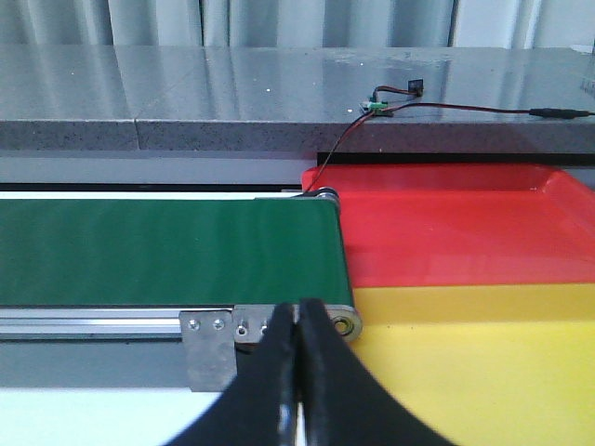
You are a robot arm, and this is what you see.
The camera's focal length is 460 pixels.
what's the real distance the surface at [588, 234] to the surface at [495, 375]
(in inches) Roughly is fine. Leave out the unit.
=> 10
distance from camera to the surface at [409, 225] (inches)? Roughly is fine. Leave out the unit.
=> 20
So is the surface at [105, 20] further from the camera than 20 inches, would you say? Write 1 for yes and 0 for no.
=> 1
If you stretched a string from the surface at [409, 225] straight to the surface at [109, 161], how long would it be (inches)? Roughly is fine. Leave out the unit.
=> 15
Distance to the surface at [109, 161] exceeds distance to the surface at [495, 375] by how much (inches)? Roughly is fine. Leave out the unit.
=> 10
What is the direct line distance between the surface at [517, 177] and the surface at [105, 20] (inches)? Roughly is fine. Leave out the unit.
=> 38
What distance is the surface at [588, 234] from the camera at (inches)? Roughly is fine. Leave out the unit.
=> 19
